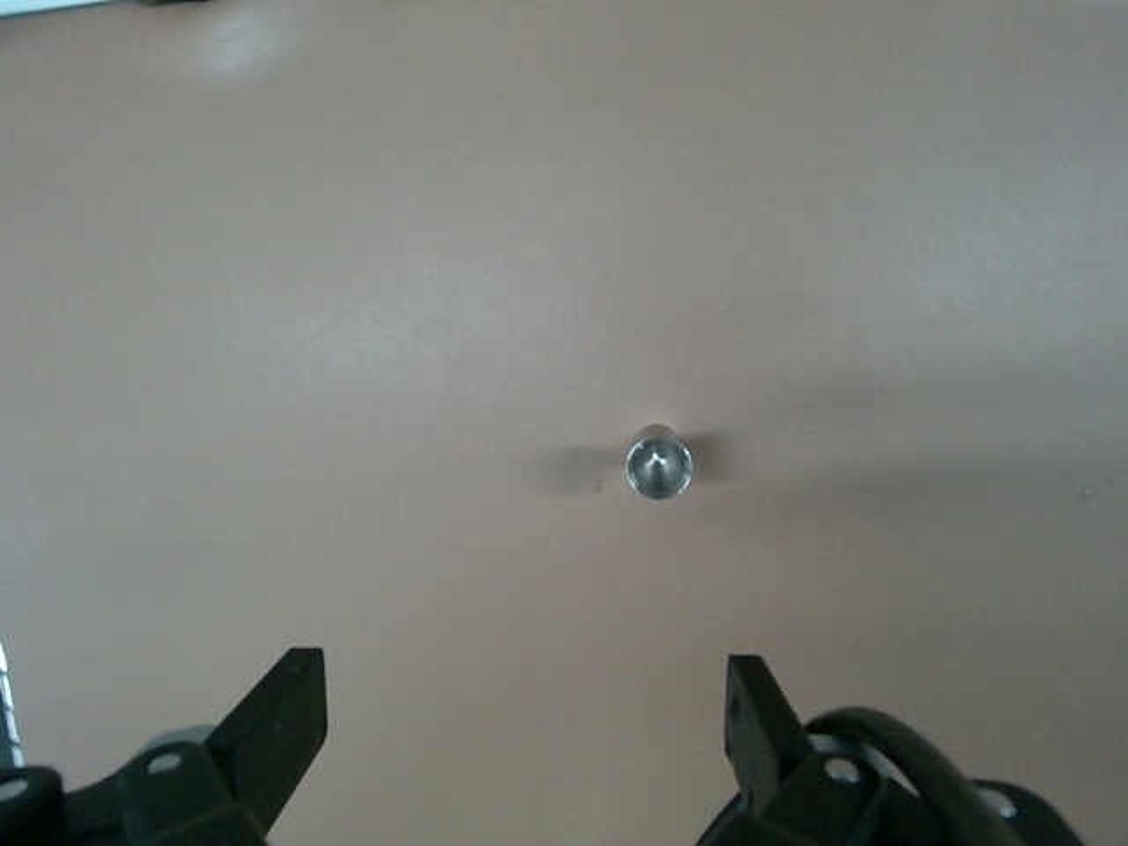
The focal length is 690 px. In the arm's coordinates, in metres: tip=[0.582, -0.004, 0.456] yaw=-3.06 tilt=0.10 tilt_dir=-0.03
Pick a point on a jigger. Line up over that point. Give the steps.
Jigger: pixel (658, 466)
Where the gripper would land: (609, 459)
Offset right in the picture: about 0.041 m
Offset up in the picture: about 0.008 m
Picture right, in the arm's axes = (cos(yaw), sin(yaw)) = (cos(-3.06), sin(-3.06)) = (-0.997, -0.082)
Picture up, in the arm's axes = (-sin(yaw), cos(yaw)) = (0.082, -0.997)
Move = offset right * picture right + offset up * picture up = 0.041 * (-0.997, -0.082) + 0.008 * (0.082, -0.997) = (-0.040, -0.011) m
Target = tip + move = (0.582, -0.004) + (-0.040, -0.011) = (0.542, -0.015) m
Length of the move = sqrt((-0.040)^2 + (-0.011)^2) = 0.041 m
Already lined up (within 0.02 m)? 0.041 >= 0.02, so no
